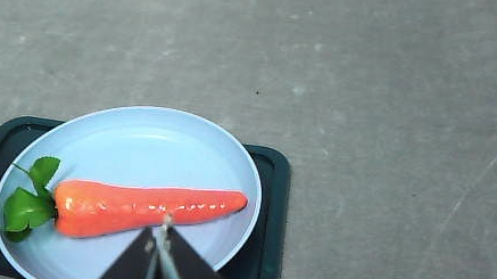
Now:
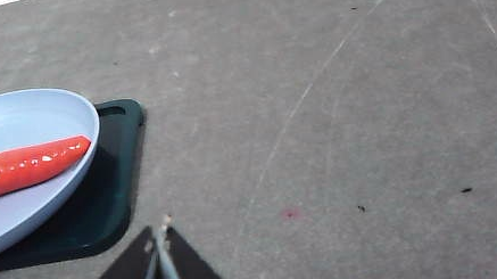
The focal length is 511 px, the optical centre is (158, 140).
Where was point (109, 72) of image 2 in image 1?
[252, 102]
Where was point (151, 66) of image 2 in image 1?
[296, 111]
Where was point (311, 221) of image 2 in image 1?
out of view
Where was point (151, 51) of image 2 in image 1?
[296, 91]
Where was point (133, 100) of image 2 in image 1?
[281, 153]
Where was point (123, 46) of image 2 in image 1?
[266, 72]
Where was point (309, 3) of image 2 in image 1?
[467, 91]
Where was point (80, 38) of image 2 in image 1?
[220, 43]
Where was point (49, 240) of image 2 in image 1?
out of view
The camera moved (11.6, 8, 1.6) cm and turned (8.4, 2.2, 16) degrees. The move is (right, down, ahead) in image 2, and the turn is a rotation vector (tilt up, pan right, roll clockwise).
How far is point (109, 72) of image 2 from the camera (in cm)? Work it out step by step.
Same point in image 1: (252, 102)
Lens distortion: small
With the camera's turn undone = (252, 102) rotated by (-8.4, -2.2, -16) degrees = (228, 155)
Shift in x = 228 - 109 = 119 px
Pixels from centre = 228 - 158 = 70 px
Depth = (focal length · move right - pixels from centre · move ahead) / shift = (511 · 11.6 - 70 · 1.6) / 119 = (5927.6 - 112) / 119 = 5815.6 / 119 = 48.9 cm
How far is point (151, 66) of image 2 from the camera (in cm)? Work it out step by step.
Same point in image 1: (296, 111)
Lens distortion: small
With the camera's turn undone = (296, 111) rotated by (-8.4, -2.2, -16) degrees = (272, 151)
Shift in x = 272 - 151 = 121 px
Pixels from centre = 272 - 158 = 114 px
Depth = (focal length · move right - pixels from centre · move ahead) / shift = (511 · 11.6 - 114 · 1.6) / 121 = (5927.6 - 182.4) / 121 = 5745.2 / 121 = 47.5 cm
